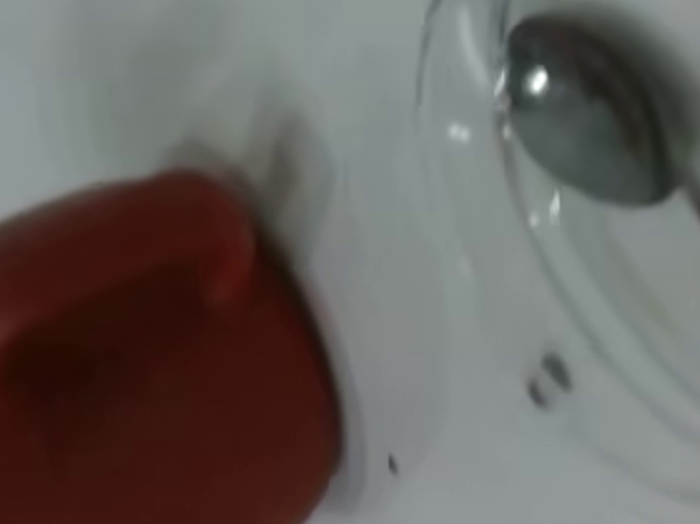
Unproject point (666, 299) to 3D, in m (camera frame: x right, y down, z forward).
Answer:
(0.045, 0.005, 0.216)

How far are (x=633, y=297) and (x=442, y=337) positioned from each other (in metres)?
0.060

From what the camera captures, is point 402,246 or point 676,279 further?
point 402,246

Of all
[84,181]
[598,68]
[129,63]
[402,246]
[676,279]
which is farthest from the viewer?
[84,181]

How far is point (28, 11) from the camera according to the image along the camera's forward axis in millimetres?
408

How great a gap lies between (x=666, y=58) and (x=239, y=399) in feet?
0.447

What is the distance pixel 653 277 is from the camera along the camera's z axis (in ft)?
0.710

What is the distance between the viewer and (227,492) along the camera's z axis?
0.307m

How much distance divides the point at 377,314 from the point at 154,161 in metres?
0.097

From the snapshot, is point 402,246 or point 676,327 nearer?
point 676,327

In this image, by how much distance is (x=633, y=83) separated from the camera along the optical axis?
191 mm

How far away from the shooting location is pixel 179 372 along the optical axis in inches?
11.73

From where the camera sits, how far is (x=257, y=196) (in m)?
0.323

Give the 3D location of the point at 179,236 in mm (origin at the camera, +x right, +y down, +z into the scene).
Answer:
(-31, -5, 276)

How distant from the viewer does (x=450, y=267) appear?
0.866 ft

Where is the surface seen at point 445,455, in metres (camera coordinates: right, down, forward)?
(0.018, 0.037, 0.293)

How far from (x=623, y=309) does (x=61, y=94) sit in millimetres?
225

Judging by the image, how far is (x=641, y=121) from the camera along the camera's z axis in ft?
0.621

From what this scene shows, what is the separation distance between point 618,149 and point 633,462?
0.216 ft

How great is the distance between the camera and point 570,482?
257mm

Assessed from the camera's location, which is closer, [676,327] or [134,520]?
[676,327]

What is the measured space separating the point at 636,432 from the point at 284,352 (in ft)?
0.311

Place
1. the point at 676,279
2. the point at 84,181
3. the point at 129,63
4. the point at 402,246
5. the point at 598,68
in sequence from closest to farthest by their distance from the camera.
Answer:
the point at 598,68
the point at 676,279
the point at 402,246
the point at 129,63
the point at 84,181
